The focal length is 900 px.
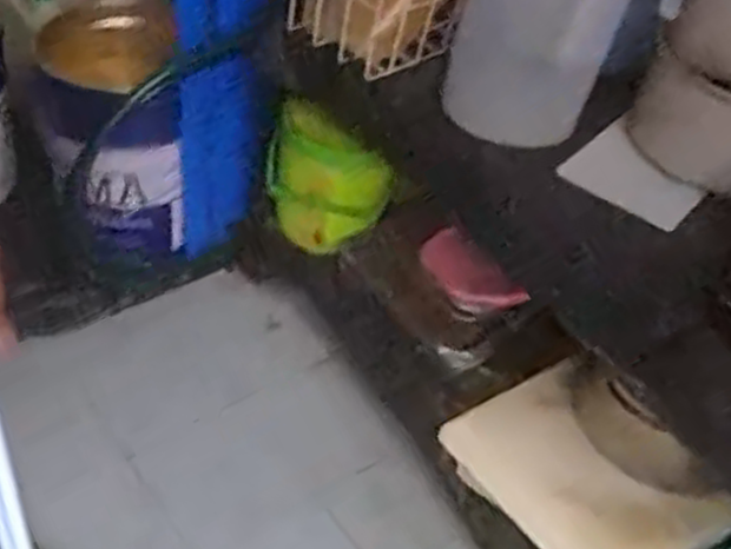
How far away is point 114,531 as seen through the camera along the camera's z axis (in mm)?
1182

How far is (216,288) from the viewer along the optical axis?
147.9 centimetres

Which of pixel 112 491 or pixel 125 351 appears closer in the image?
pixel 112 491

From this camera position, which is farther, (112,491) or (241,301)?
(241,301)

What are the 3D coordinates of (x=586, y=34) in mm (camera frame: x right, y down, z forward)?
(218, -243, 952)

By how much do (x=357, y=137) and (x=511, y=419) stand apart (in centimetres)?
44.5

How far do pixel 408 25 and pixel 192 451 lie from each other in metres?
0.675

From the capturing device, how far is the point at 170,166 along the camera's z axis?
141.3 centimetres

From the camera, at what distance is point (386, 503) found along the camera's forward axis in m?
1.308

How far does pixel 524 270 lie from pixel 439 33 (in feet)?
1.053

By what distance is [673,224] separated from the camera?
0.987 m

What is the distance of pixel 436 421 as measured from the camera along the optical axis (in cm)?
133.5

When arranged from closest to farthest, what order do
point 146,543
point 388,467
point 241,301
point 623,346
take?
point 623,346 → point 146,543 → point 388,467 → point 241,301

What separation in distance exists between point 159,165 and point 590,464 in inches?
30.18

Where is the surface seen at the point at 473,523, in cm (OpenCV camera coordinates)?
(14.4, 34.5, 129.2)

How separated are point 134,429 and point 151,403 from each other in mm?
51

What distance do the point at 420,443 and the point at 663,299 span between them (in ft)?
1.569

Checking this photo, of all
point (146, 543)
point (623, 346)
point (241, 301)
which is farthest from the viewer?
point (241, 301)

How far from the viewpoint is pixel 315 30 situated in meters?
1.175

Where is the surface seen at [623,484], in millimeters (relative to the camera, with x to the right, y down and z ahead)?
(324, 270, 1230)

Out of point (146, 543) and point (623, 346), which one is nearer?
point (623, 346)

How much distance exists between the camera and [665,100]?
1.068 meters

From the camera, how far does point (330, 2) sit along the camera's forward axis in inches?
44.77
